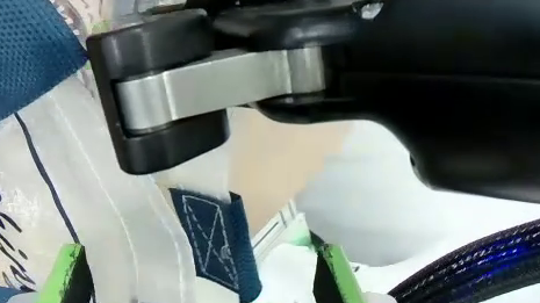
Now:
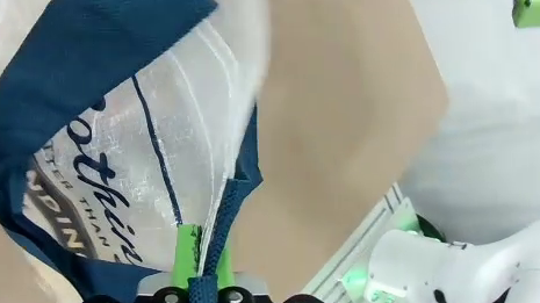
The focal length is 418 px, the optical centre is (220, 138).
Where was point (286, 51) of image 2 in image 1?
hidden
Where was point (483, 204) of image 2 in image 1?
[375, 227]
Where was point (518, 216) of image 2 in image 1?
[409, 241]
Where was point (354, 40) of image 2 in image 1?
hidden
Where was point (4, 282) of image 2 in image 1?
out of view
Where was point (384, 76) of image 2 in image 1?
hidden
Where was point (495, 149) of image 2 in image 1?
[391, 174]
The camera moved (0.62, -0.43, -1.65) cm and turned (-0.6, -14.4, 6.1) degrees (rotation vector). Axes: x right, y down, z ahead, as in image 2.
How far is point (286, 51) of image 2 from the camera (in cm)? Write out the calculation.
Match in image 1: hidden, so can't triangulate
Depth ≈ 50.6 cm
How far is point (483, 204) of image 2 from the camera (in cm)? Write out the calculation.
Match in image 1: (375, 227)
Lens distortion: too large to triangulate
Depth ≈ 135.5 cm
